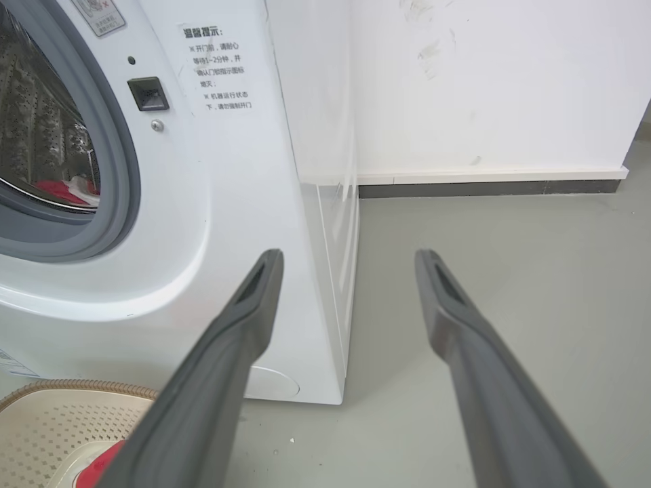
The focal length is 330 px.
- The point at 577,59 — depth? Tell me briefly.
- The point at 577,59 has a depth from the camera of 64.6 cm.
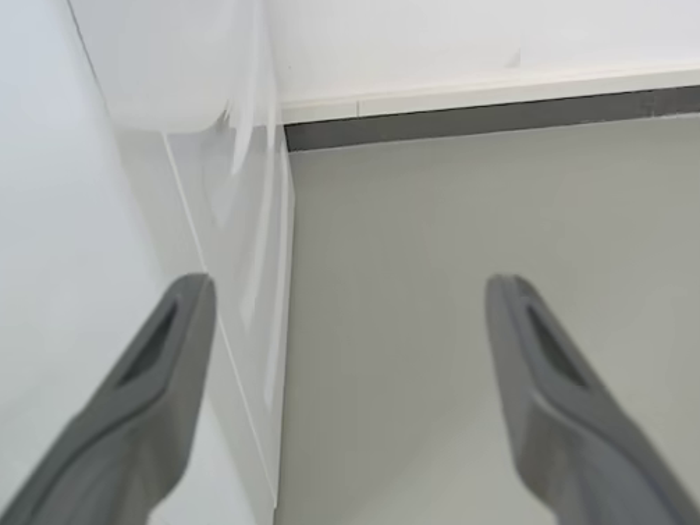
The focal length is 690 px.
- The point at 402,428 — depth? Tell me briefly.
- The point at 402,428 has a depth from the camera of 62.2 cm.
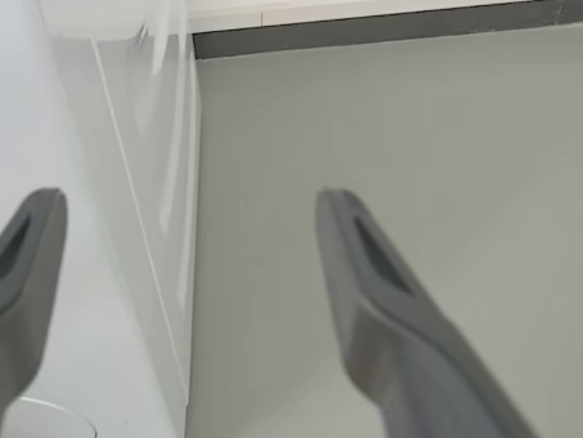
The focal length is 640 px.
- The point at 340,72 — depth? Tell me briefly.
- The point at 340,72 has a depth from the camera of 88.6 cm.
